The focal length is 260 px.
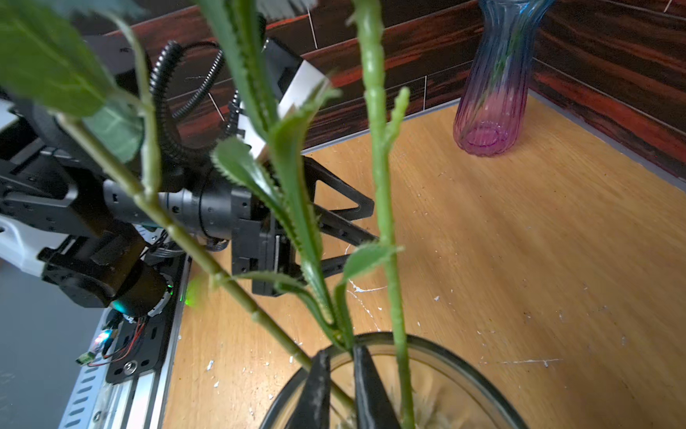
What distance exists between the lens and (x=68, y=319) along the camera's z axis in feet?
1.324

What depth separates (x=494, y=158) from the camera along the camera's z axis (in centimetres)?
45.8

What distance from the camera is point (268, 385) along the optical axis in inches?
11.92

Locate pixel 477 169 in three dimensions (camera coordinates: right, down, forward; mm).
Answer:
(226, -71, 448)

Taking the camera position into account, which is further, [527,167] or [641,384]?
[527,167]

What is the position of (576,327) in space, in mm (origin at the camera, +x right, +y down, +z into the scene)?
(245, 111, 284)

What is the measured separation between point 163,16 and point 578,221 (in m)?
0.686

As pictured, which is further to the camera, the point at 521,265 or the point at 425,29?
the point at 425,29

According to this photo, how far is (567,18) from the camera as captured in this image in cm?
46.2

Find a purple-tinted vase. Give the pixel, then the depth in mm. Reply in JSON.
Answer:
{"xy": [491, 81], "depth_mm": 394}

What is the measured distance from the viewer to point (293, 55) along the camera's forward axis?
0.163m

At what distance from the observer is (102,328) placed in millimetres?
381

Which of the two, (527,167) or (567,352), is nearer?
(567,352)

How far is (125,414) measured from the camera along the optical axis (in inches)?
12.09

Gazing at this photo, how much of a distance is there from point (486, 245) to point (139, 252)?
1.488ft

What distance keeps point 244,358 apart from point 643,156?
648mm

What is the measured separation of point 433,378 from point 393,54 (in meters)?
0.583

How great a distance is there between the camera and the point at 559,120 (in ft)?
1.595
